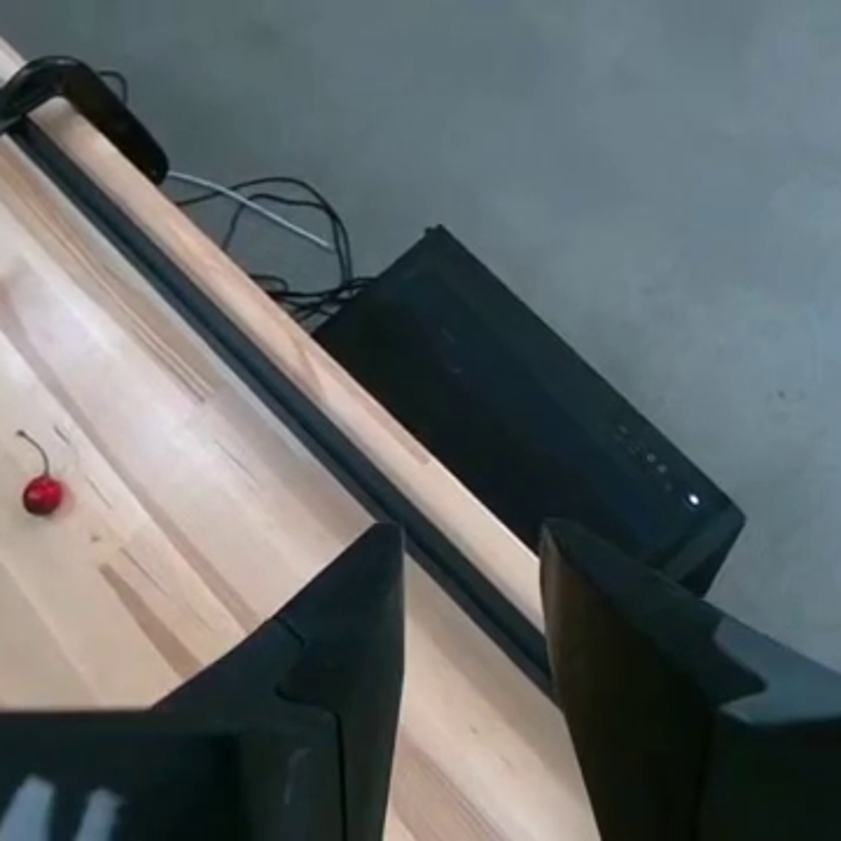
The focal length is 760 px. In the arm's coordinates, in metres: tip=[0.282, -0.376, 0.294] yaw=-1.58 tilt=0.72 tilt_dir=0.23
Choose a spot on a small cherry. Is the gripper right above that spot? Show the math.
Small cherry: at (45, 489)
Where the gripper would land: (546, 646)
Offset right in the picture ≈ -0.296 m
Offset up in the picture ≈ 0.091 m
Picture right, in the arm's axes = (cos(yaw), sin(yaw)) = (cos(-1.58), sin(-1.58)) = (-0.009, -1.000)
Picture up, in the arm's axes = (-sin(yaw), cos(yaw)) = (1.000, -0.009)
Move = offset right × picture right + offset up × picture up = -0.296 × (-0.009, -1.000) + 0.091 × (1.000, -0.009) = (0.094, 0.295) m
New position = tip + move = (0.282, -0.376) + (0.094, 0.295) = (0.376, -0.081) m
Length of the move = √(0.094² + 0.295²) = 0.310 m
Lined up (within 0.02 m)? 0.310 ≥ 0.02, so no
